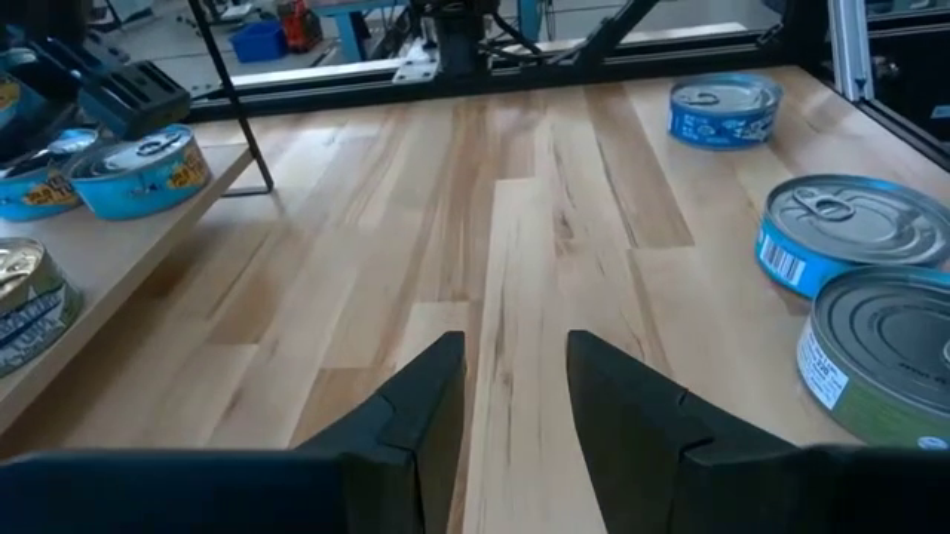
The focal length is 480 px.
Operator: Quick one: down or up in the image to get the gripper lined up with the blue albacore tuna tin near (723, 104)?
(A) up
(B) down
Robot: A
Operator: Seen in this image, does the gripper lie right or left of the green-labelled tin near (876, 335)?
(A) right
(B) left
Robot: B
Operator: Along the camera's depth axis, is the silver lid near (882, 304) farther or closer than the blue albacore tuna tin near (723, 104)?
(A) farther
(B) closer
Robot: B
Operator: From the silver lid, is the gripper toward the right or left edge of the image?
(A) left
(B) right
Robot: A
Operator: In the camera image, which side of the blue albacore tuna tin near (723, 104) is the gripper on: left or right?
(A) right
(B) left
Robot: B
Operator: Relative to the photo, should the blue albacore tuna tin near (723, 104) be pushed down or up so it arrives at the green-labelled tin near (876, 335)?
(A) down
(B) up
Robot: A
